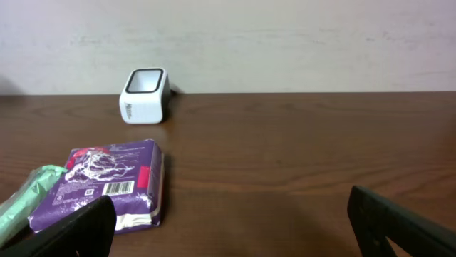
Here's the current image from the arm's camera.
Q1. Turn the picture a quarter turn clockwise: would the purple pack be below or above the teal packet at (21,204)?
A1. below

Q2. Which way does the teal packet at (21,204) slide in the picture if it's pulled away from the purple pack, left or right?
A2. left

